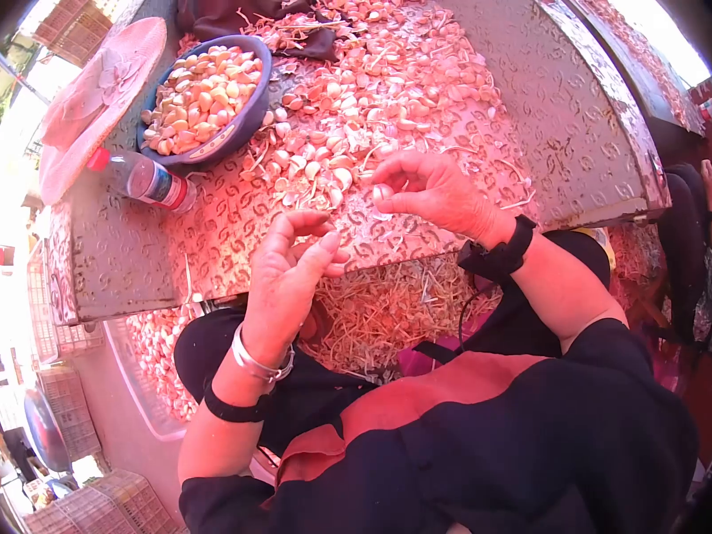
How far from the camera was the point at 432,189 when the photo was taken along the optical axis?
24.7 cm

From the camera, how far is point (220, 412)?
0.654ft

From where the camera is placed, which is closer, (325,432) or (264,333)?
(264,333)

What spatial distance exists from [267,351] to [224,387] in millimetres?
56

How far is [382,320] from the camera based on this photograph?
2.282 ft

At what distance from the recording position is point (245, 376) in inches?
7.89

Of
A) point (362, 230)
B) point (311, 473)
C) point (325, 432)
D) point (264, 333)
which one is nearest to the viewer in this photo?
point (264, 333)

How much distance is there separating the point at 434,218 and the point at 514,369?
0.561ft

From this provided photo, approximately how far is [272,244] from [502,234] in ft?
0.71

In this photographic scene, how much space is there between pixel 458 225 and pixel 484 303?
534mm

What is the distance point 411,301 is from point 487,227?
451 mm

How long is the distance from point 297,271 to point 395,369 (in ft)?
1.96

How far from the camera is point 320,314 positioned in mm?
743

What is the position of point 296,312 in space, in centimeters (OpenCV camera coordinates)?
(-4.4, 3.3, 19.8)

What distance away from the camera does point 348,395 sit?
1.362 ft

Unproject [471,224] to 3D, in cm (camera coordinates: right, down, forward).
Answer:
(11.3, -4.2, 24.9)

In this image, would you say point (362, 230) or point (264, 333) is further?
point (362, 230)

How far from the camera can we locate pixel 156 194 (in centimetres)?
32.3

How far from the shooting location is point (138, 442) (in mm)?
939

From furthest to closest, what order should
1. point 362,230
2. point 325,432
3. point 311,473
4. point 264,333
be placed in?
point 362,230
point 325,432
point 311,473
point 264,333

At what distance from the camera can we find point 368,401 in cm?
29.6

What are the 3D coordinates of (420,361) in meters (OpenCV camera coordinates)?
(0.156, 0.222, 0.612)
